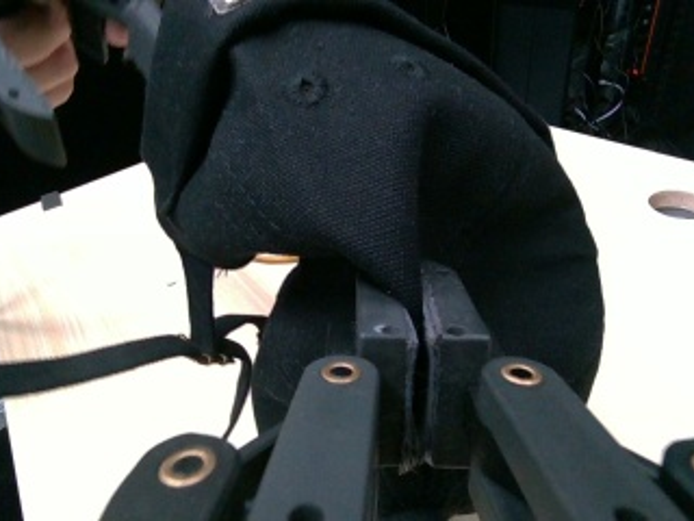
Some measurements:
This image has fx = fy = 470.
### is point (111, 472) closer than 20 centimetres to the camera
no

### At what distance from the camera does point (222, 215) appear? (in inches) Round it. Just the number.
4

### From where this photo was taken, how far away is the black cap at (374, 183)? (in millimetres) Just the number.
82

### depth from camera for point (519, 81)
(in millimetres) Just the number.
1419

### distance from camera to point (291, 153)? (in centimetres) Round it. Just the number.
9

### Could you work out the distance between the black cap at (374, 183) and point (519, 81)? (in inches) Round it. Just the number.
60

